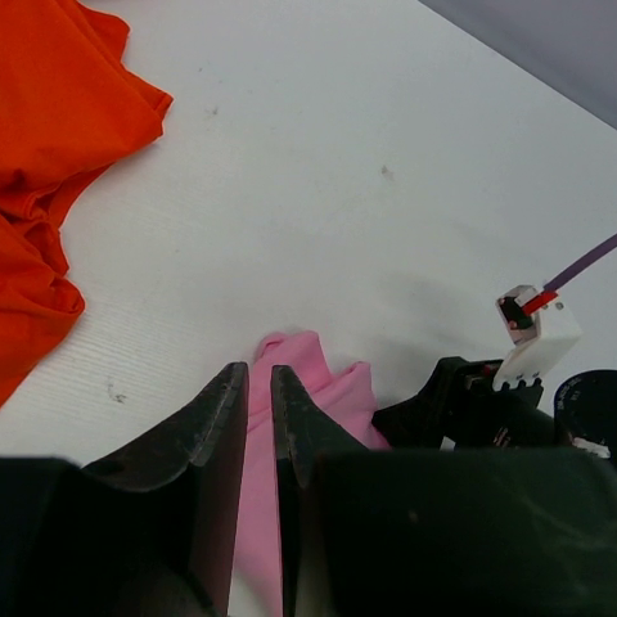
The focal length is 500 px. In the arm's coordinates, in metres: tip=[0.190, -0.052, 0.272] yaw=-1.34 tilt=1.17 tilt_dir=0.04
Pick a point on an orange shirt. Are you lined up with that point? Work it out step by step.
Orange shirt: pixel (8, 102)
Where the gripper would land, going straight down: (134, 415)
Gap right in the picture ≈ -0.109 m
Gap up in the picture ≈ 0.205 m
Picture right, in the arm's axes = (cos(yaw), sin(yaw)) = (cos(-1.34), sin(-1.34)) = (0.229, -0.973)
Picture up, in the arm's axes = (-sin(yaw), cos(yaw)) = (0.973, 0.229)
Move = gap right × picture right + gap up × picture up = -0.109 × (0.229, -0.973) + 0.205 × (0.973, 0.229) = (0.175, 0.153) m
New position = tip + move = (0.190, -0.052) + (0.175, 0.153) = (0.365, 0.101) m
Distance to move = √(0.175² + 0.153²) = 0.232 m
Lined up (within 0.02 m)? 0.232 ≥ 0.02, so no
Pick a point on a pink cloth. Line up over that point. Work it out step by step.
Pink cloth: pixel (345, 397)
Where the gripper would land, going straight down: (134, 415)
Gap right in the picture ≈ 0.173 m
Gap up in the picture ≈ 0.019 m
Picture right, in the arm's axes = (cos(yaw), sin(yaw)) = (cos(-1.34), sin(-1.34)) = (0.229, -0.973)
Picture up, in the arm's axes = (-sin(yaw), cos(yaw)) = (0.973, 0.229)
Move = gap right × picture right + gap up × picture up = 0.173 × (0.229, -0.973) + 0.019 × (0.973, 0.229) = (0.058, -0.164) m
New position = tip + move = (0.190, -0.052) + (0.058, -0.164) = (0.248, -0.216) m
Distance to move = √(0.058² + (-0.164)²) = 0.174 m
Lined up before moving (within 0.02 m)? 0.174 ≥ 0.02, so no
